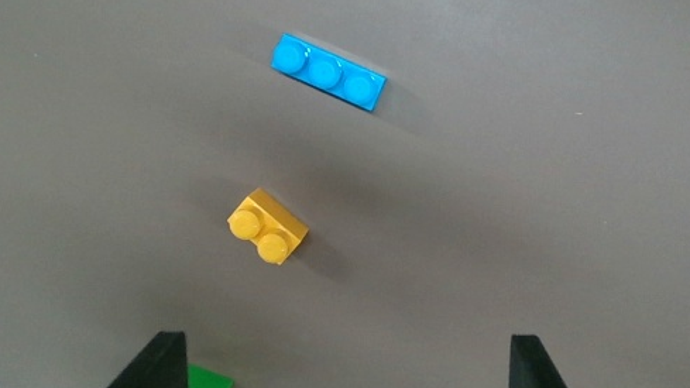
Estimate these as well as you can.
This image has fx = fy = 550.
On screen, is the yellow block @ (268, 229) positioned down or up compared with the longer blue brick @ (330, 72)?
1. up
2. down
2
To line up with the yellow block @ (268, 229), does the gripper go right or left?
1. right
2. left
2
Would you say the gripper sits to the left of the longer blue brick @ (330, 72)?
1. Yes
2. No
2
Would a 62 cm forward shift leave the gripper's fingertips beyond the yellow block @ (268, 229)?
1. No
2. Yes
2
